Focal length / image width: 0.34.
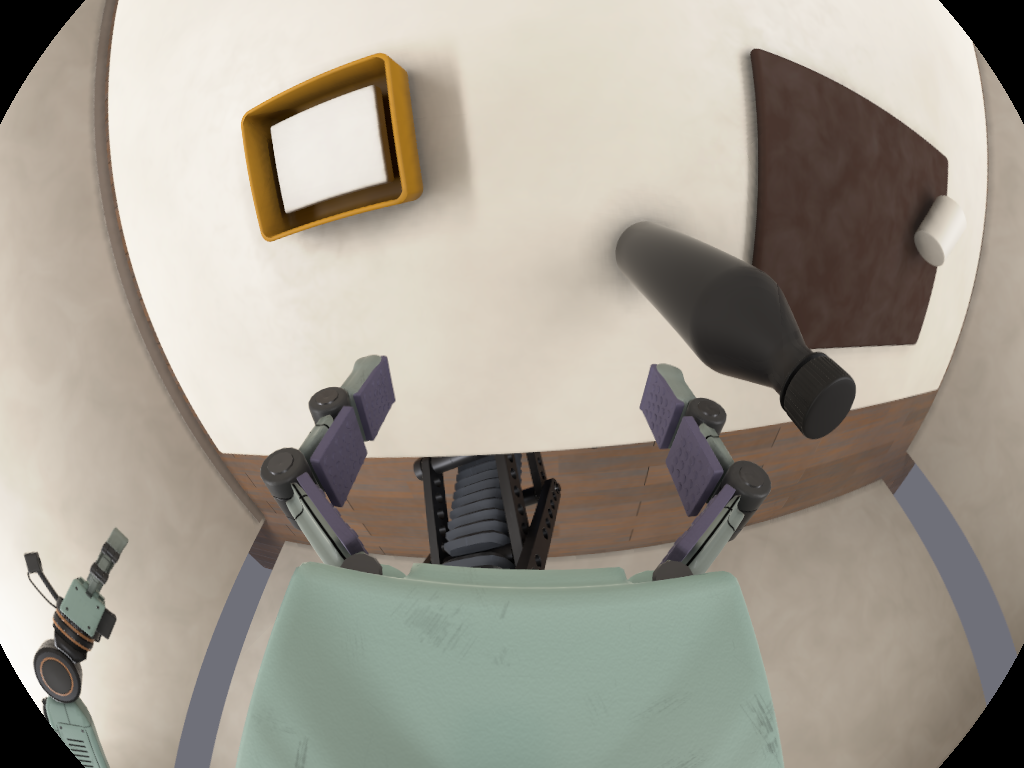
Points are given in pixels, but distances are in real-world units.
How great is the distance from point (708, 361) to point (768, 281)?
0.056 m

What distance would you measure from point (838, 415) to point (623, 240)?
0.244 metres

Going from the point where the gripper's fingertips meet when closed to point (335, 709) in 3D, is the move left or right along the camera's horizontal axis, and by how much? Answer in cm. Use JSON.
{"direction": "left", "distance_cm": 2.6}

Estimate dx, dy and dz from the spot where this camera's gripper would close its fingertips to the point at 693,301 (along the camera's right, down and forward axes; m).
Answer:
(0.095, -0.043, 0.025)

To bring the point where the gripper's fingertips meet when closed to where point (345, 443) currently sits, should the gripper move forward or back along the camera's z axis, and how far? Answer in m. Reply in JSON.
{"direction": "back", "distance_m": 0.040}

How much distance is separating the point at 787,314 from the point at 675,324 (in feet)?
0.247

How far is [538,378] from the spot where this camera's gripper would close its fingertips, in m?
0.261

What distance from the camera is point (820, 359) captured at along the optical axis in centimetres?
9.9

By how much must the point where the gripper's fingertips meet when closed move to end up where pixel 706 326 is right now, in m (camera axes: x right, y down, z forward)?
(0.097, -0.028, 0.017)

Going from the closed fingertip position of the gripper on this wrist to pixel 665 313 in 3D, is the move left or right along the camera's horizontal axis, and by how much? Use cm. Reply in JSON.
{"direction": "right", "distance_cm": 9.9}

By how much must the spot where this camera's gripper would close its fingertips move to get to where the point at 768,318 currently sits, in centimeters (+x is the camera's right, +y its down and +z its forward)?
(11.6, -2.9, -1.2)

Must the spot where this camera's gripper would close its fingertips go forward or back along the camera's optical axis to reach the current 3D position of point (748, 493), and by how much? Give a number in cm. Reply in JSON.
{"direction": "back", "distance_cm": 6.5}

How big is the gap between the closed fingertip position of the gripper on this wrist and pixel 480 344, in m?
0.243

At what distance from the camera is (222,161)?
24.2 centimetres

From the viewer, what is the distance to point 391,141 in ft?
0.827

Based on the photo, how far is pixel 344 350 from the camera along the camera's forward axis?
1.257 feet

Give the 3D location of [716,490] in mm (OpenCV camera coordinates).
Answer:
(62, 32, 89)

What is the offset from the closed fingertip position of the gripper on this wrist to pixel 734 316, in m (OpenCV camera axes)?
(0.104, -0.031, 0.001)

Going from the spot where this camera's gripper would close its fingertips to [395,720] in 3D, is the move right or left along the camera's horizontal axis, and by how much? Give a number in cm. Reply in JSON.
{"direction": "left", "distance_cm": 1.7}

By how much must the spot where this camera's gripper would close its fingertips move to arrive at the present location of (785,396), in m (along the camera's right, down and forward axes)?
(0.110, 0.006, -0.028)
